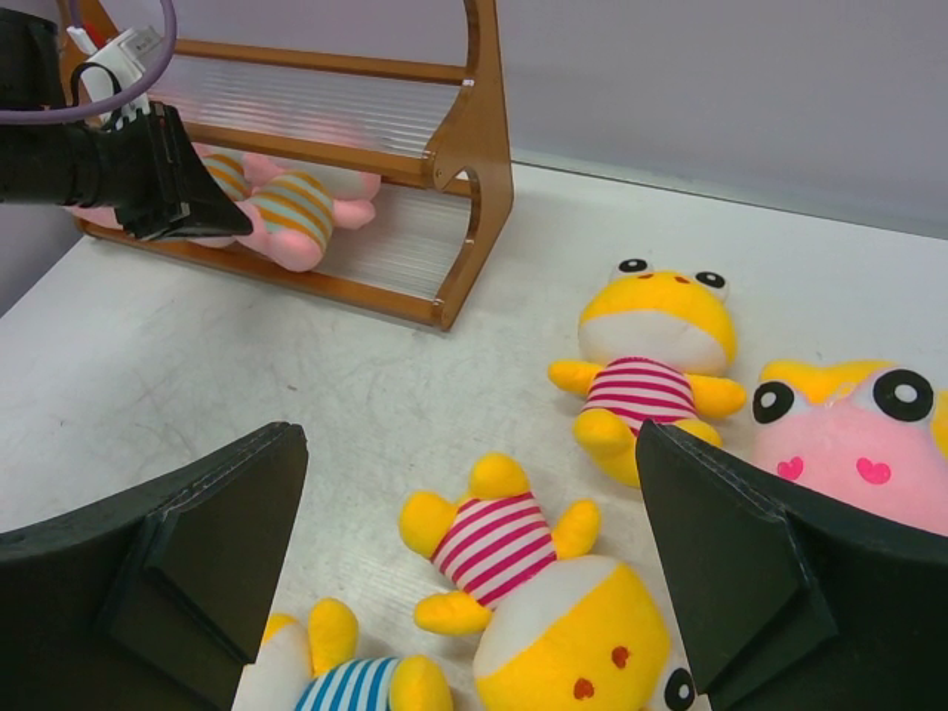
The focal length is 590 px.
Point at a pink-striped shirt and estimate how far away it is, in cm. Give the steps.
Position in the image: (495, 547)
Edge pixels: (450, 579), (539, 508)
Size in the image = √((539 - 450)² + (579 - 508)²) = 114 px
True size ≈ 7.5 cm
Depth = focal length · true size / size in the image = 590 · 7.5 / 114 = 38.8 cm
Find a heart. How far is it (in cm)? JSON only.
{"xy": [877, 473], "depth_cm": 29.8}
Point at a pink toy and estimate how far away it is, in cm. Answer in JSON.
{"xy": [850, 430], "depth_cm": 31.1}
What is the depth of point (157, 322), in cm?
62.0
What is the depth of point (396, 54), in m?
0.642
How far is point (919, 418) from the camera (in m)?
0.301
